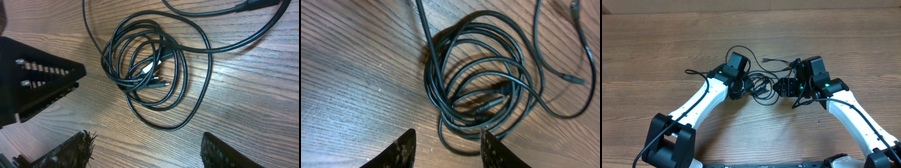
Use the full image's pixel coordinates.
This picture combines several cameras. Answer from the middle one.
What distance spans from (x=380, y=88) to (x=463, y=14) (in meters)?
0.101

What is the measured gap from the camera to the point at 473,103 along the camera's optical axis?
181 mm

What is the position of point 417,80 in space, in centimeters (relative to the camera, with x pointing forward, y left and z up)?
(14.5, 3.2, 0.3)

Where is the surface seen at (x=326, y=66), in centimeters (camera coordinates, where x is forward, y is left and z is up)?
(11.5, 9.6, 1.4)

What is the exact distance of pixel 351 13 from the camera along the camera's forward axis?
109 millimetres

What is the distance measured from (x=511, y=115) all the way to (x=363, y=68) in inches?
7.54

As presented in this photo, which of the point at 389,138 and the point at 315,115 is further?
the point at 389,138

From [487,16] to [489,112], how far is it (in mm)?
114

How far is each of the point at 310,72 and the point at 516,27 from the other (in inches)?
7.35

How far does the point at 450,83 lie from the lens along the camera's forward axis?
157 millimetres

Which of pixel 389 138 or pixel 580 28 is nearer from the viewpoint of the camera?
pixel 389 138

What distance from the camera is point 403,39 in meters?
0.128

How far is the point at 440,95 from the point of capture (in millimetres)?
150

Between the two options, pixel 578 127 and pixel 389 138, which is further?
pixel 578 127

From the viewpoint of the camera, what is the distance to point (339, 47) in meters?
0.114

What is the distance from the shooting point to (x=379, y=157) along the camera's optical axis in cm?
6.1

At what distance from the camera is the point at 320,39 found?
0.354 feet
